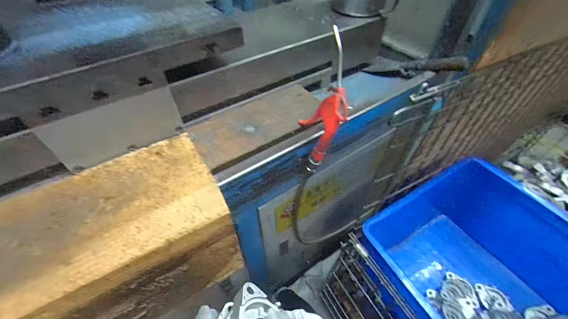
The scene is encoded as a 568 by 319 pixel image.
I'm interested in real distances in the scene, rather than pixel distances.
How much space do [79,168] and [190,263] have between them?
228 mm

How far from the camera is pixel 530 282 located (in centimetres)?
76.7

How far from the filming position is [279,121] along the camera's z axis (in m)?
0.515

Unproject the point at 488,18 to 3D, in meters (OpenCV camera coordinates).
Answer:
(0.403, -0.277, 0.514)

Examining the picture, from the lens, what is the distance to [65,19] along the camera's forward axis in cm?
43.6

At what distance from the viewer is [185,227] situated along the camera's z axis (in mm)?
367

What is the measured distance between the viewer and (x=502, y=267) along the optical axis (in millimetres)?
836

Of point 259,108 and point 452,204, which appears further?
point 452,204

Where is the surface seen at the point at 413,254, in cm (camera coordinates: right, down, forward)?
(42.1, 31.0, 85.3)

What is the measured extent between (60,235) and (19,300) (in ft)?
0.250

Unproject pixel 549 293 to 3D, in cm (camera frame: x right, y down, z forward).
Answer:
(74.2, 37.7, 72.9)

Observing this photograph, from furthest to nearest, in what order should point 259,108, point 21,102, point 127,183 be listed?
1. point 259,108
2. point 127,183
3. point 21,102

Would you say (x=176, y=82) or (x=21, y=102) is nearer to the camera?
(x=21, y=102)

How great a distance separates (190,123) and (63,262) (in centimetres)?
27.6

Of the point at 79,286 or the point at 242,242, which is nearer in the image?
the point at 79,286

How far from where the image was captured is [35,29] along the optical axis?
1.333ft

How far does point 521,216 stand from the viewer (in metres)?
0.717

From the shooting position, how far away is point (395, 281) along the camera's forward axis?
1.923 ft

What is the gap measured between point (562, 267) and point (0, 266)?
1.118 m

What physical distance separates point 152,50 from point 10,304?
0.347m

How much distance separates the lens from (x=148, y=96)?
404 mm

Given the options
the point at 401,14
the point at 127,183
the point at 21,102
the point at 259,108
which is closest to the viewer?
the point at 21,102

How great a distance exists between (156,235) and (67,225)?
12.1 cm
